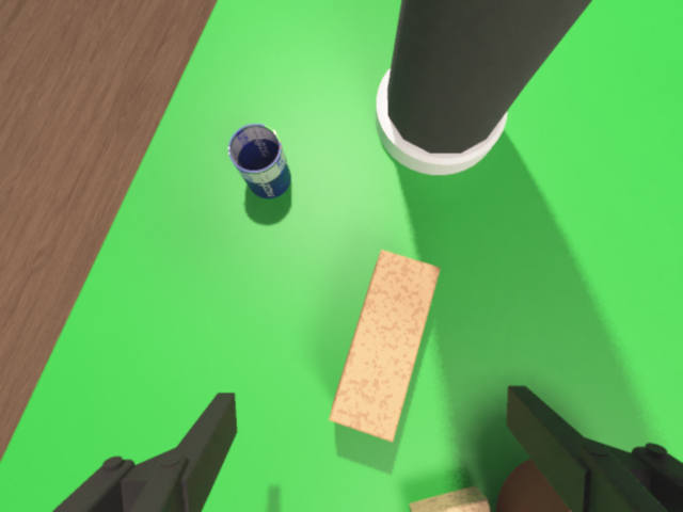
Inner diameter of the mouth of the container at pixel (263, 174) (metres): 0.030
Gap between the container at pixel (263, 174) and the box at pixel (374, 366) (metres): 0.082
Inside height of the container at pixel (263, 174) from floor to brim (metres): 0.042
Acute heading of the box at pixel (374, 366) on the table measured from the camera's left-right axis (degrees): 72
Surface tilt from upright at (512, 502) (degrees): 0
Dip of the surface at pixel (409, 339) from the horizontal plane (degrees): 0
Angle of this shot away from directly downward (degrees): 12
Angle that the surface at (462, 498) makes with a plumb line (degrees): 0
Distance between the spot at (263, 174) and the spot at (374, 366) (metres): 0.128
